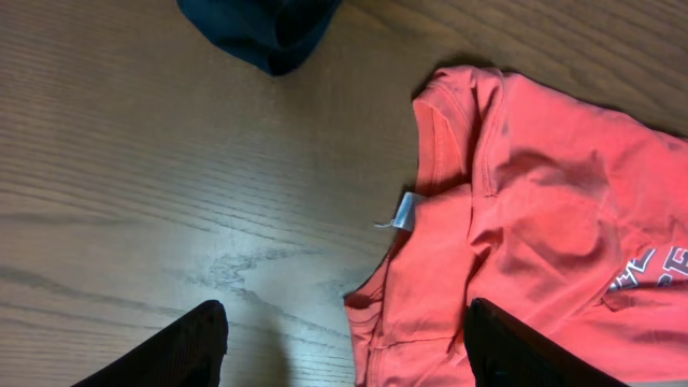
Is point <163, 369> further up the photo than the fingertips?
No.
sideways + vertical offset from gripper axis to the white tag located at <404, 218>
It's 5cm to the right and 8cm down.
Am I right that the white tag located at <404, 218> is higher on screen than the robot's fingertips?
Yes.
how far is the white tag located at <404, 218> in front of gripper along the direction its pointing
Approx. 19cm.
